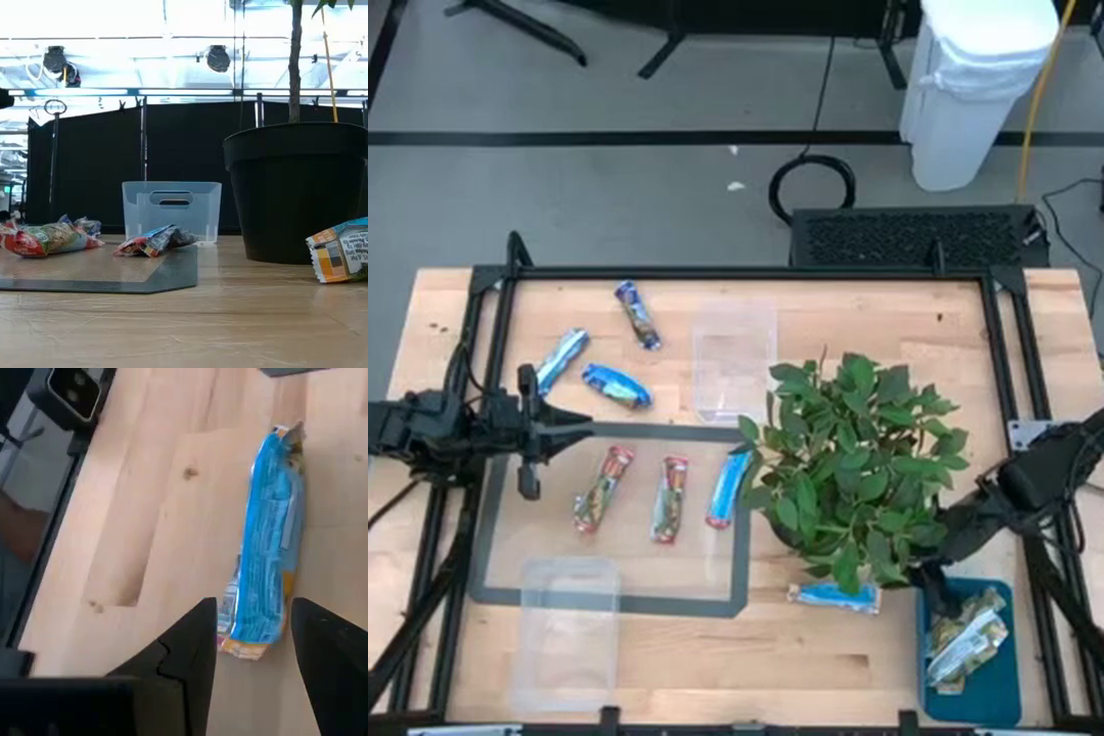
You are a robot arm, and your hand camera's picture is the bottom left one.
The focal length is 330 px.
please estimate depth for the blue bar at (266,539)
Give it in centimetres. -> 16.2
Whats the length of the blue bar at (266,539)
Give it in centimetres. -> 12.4
